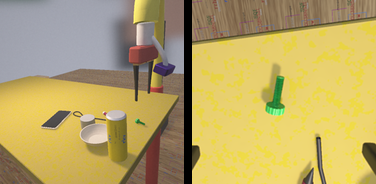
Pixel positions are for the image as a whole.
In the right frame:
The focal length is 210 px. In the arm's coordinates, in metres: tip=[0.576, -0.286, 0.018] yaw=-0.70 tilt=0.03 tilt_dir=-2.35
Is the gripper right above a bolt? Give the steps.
Bolt: pixel (276, 104)
Where the gripper would land: (280, 86)
Error right in the picture ≈ -0.004 m
Error up in the picture ≈ -0.018 m
Picture right, in the arm's axes = (cos(yaw), sin(yaw)) = (cos(-0.70), sin(-0.70)) = (0.765, -0.644)
Picture up, in the arm's axes = (-sin(yaw), cos(yaw)) = (0.644, 0.765)
Move = error right × picture right + error up × picture up = -0.004 × (0.765, -0.644) + (-0.018) × (0.644, 0.765) = (-0.015, -0.011) m
New position = tip + move = (0.576, -0.286) + (-0.015, -0.011) = (0.561, -0.297) m
Length of the move = √((-0.015)² + (-0.011)²) = 0.019 m
Lined up (within 0.02 m)? 0.019 < 0.02, so yes
